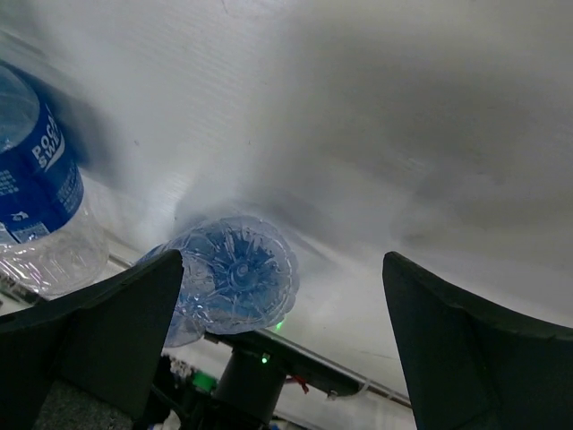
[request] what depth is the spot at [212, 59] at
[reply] 11.4 cm
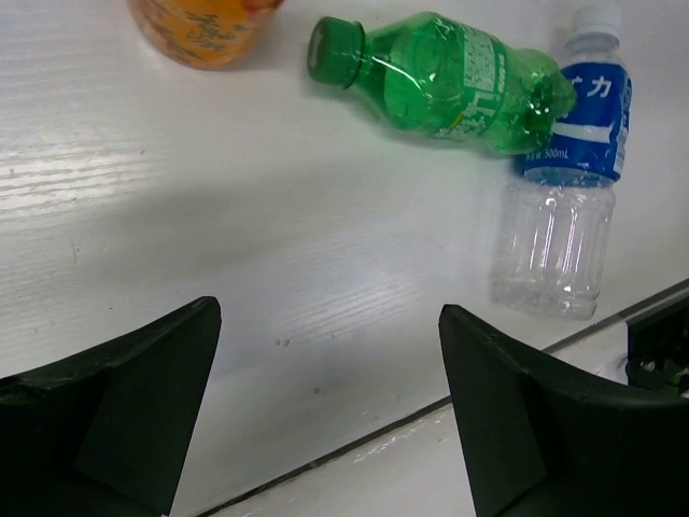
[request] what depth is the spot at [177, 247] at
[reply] 21.6 cm
